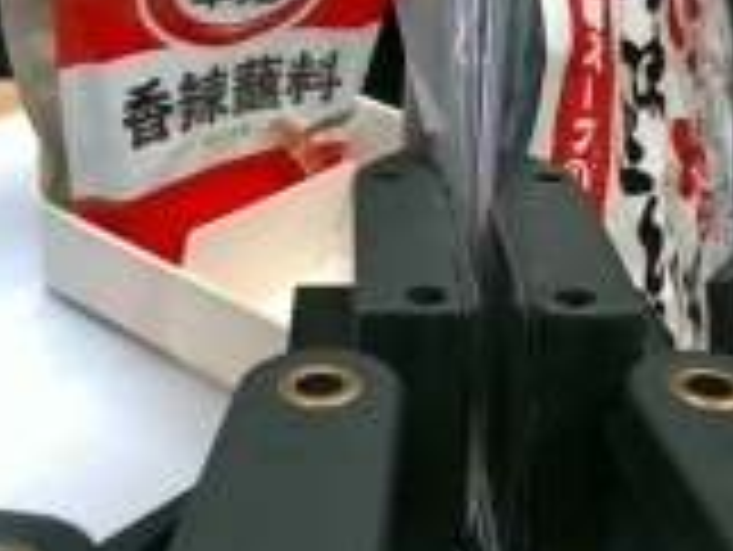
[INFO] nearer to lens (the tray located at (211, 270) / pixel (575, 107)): pixel (575, 107)
